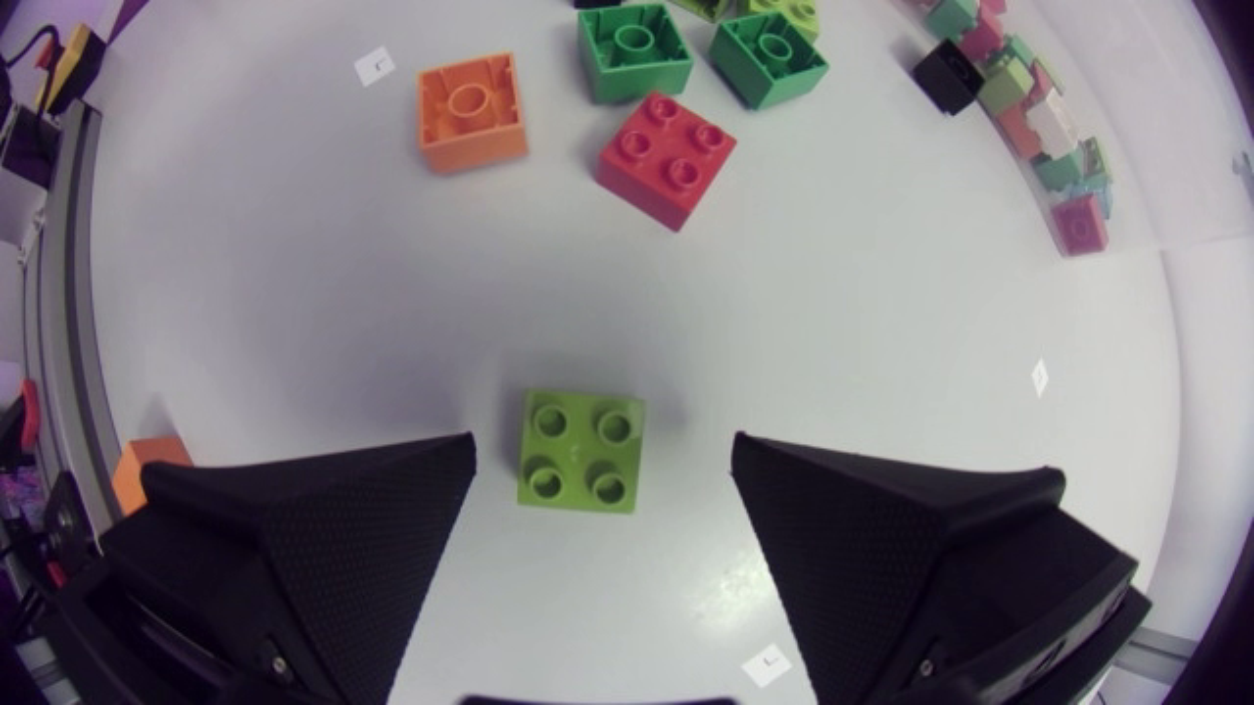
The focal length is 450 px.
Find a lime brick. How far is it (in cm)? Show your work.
Pixel: (582, 449)
Opposite edges: (521, 446), (640, 456)
Apparent size = √((640 - 521)² + (456 - 446)²) = 119 px
Actual size ≈ 3.1 cm
Depth = focal length · actual size / apparent size = 450 · 3.1 / 119 = 11.7 cm
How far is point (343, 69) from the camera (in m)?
0.140
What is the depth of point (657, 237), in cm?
14.0
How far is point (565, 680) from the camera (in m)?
0.120
